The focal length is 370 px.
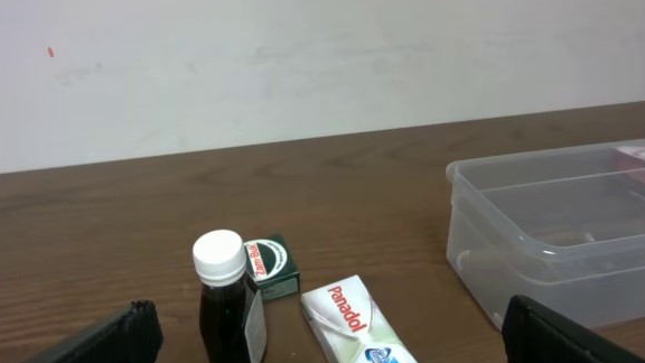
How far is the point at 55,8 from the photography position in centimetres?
47.1

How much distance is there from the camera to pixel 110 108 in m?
0.539

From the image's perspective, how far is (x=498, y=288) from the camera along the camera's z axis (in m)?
0.279

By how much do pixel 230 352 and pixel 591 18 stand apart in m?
0.788

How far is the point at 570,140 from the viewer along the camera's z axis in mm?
599

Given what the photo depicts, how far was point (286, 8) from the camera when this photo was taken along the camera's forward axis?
53.0 cm

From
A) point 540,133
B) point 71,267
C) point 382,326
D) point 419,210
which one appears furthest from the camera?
point 540,133

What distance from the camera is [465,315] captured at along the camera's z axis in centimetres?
29.8

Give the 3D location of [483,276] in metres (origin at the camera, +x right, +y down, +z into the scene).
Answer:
(0.133, 0.078, 0.298)

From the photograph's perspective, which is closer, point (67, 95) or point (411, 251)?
point (411, 251)

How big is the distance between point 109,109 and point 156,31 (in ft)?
0.447

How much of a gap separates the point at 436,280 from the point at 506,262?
0.276ft

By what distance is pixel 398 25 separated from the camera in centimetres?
57.6

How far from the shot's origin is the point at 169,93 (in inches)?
21.57

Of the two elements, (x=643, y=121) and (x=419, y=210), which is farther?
(x=643, y=121)

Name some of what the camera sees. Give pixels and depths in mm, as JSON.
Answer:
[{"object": "white cap", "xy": [220, 257], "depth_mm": 203}, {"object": "white Panadol box", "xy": [361, 333], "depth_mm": 250}, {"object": "small green box", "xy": [272, 264], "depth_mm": 319}]

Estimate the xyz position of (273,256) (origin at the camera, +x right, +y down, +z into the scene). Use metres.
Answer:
(-0.044, 0.068, 0.329)

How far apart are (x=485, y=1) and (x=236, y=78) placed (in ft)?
1.372
